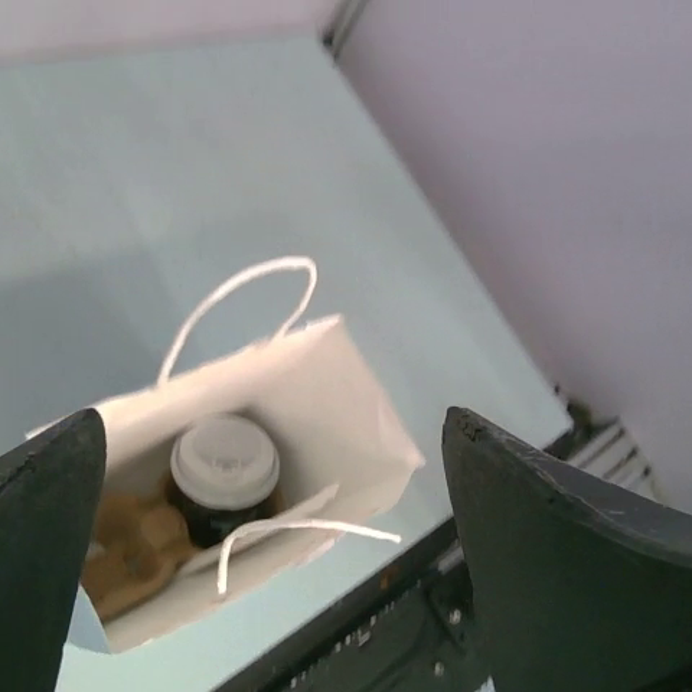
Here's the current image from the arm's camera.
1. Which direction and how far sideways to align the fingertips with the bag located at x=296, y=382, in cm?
1.5 centimeters to the right.
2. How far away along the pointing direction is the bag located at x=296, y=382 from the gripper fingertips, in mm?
208 millimeters.
